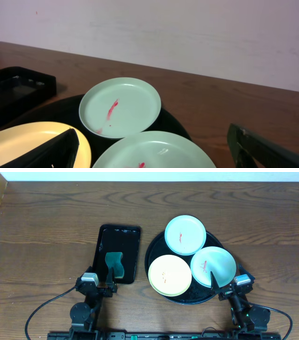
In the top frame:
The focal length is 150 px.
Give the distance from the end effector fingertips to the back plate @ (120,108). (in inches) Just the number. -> 10.4
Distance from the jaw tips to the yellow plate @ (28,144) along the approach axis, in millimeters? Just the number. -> 122
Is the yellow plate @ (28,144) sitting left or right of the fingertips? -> left
